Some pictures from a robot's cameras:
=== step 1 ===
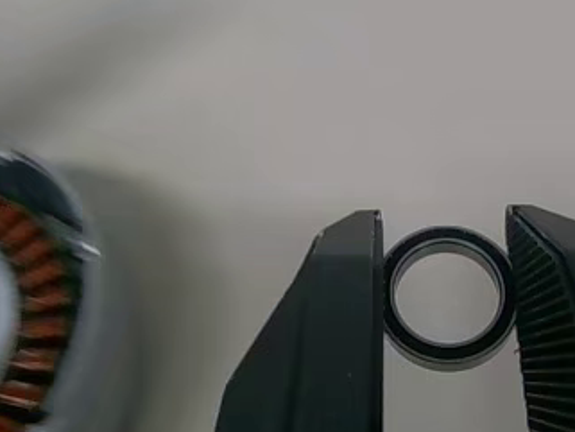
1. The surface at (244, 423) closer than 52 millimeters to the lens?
No
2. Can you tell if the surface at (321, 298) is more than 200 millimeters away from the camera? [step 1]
No
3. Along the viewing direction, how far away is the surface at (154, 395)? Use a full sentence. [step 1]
The surface at (154, 395) appears at a camera distance of 143 millimeters.
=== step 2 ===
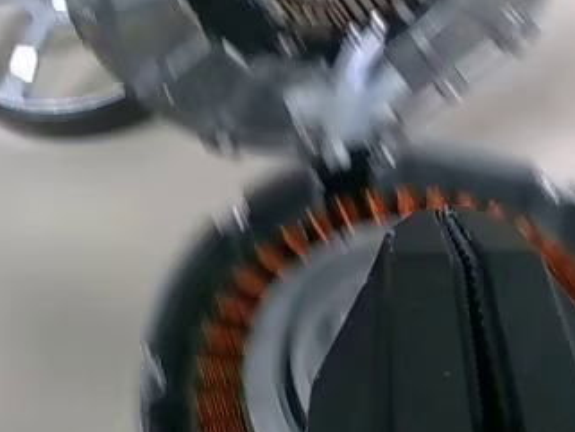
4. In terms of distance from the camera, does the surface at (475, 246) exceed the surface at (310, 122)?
No
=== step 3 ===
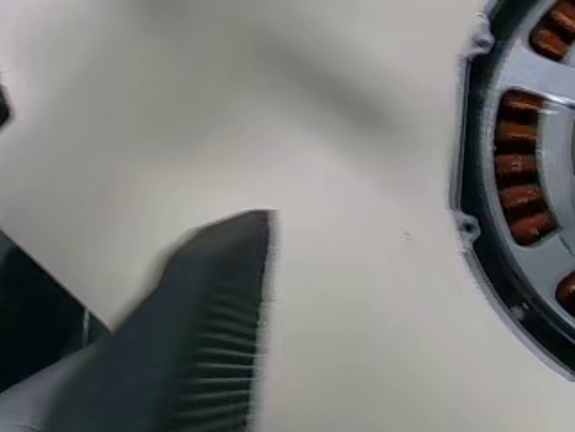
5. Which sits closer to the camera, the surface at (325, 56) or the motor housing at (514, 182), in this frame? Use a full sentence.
Weighing the surface at (325, 56) against the motor housing at (514, 182) for camera distance, the nearer is the motor housing at (514, 182).
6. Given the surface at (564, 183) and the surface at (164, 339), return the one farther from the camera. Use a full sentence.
Between the surface at (564, 183) and the surface at (164, 339), the one lying at greater depth is the surface at (564, 183).
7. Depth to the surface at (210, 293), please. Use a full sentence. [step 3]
From where the picture was taken, the surface at (210, 293) is about 77 millimeters away.
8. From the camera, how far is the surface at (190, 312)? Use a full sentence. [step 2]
As far as I can tell, the surface at (190, 312) is 135 millimeters from the camera.
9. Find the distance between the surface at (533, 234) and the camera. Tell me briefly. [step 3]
The surface at (533, 234) is at a depth of 124 millimeters.
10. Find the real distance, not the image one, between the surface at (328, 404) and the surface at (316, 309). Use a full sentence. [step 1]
The segment joining the surface at (328, 404) and the surface at (316, 309) has a length of 12 millimeters.
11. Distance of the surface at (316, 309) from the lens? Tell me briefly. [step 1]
The depth of the surface at (316, 309) is 72 millimeters.
